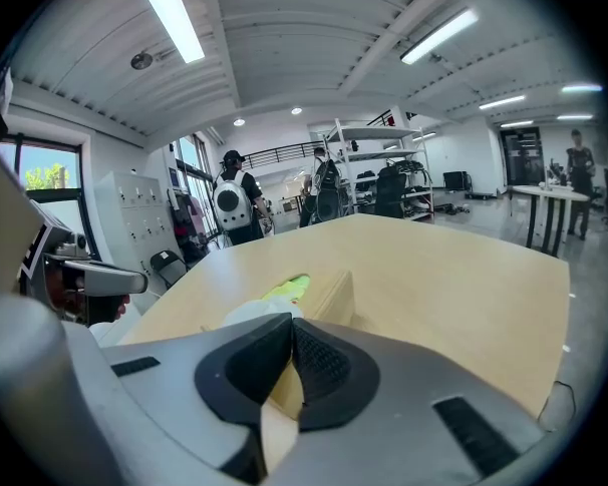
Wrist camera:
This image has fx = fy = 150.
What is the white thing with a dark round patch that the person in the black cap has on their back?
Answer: It is a backpack.
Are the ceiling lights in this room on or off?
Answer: The ceiling lights are on.
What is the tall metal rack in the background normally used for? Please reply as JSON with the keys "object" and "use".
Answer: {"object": "metal shelving rack", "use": "storing items on shelves"}
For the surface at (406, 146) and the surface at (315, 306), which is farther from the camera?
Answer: Looks like the surface at (406, 146).
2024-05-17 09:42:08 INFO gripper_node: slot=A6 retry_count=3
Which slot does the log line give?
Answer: The log line gives slot A6.
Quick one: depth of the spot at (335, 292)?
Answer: It's about 164mm away.
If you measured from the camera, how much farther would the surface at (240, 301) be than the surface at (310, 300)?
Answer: My estimate is 168mm.
